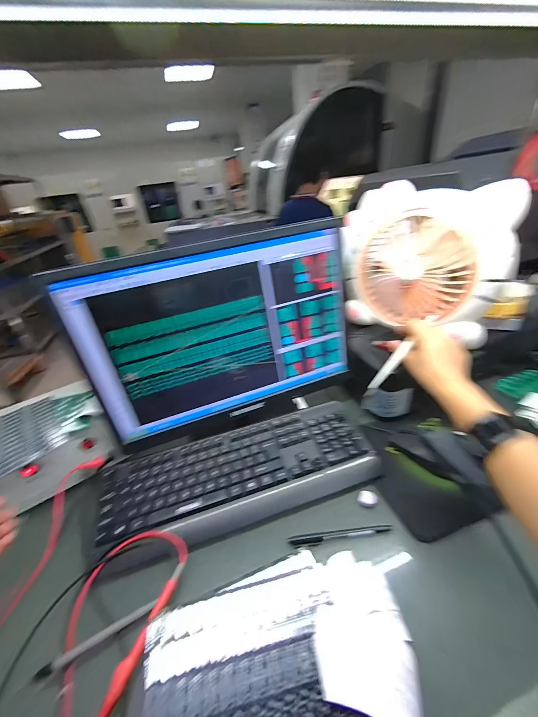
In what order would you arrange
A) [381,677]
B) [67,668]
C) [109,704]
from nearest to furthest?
[381,677] < [109,704] < [67,668]

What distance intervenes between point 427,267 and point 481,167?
1408 millimetres

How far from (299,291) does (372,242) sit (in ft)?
0.624

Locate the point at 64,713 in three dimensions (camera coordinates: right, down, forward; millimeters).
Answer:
(-198, 343, 267)

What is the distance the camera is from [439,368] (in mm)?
390

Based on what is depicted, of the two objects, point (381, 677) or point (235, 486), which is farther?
point (235, 486)

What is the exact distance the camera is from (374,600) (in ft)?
0.865

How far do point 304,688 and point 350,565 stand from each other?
11.5 cm

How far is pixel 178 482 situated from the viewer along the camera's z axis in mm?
430

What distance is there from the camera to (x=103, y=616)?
0.329 m

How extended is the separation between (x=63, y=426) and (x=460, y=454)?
573mm

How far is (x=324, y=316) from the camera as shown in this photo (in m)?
0.489

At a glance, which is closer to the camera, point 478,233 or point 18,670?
point 18,670

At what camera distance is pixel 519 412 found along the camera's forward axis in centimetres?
47.4

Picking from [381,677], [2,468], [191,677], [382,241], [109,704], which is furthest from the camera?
[382,241]

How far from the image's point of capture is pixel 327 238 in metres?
0.442

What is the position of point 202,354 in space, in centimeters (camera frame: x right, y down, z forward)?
(-10.7, -0.6, 45.0)

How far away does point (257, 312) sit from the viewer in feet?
1.481

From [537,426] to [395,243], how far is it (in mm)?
385

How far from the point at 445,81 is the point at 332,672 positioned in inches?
118.34

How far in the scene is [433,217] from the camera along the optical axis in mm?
442

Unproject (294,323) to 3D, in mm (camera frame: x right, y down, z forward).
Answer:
(45, -60, 476)

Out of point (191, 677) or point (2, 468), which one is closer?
point (191, 677)
